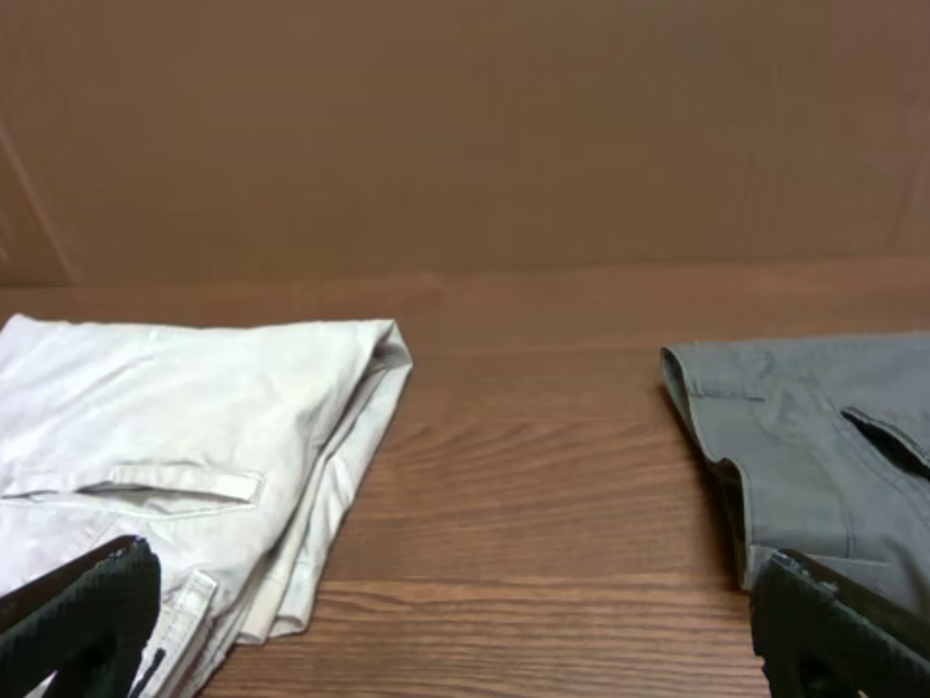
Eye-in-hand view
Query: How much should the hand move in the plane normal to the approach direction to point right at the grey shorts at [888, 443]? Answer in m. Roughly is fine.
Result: 0.22 m right and 0.11 m down.
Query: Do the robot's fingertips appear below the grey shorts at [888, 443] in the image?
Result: Yes.
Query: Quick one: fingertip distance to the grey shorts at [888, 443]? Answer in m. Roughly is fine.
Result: Approx. 0.31 m.
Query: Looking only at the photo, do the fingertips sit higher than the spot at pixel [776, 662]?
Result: Yes.
